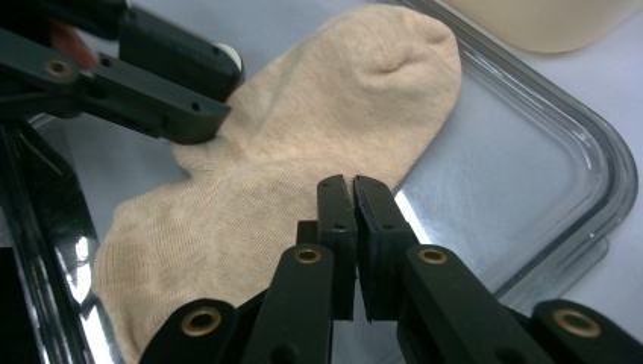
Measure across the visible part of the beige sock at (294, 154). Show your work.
Actual span ≈ 13.3 cm
Edges: (105, 305), (449, 31)
Apparent span = √((449 - 105)² + (305 - 31)²) = 440 px
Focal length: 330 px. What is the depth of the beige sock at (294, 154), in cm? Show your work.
Depth = focal length · actual span / apparent span = 330 · 13.3 / 440 = 10.0 cm
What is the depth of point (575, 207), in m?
0.108
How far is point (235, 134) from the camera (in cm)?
10.7
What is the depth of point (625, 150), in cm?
11.4
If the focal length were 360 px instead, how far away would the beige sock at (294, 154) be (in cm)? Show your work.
Depth = focal length · actual span / apparent span = 360 · 13.3 / 440 = 10.9 cm
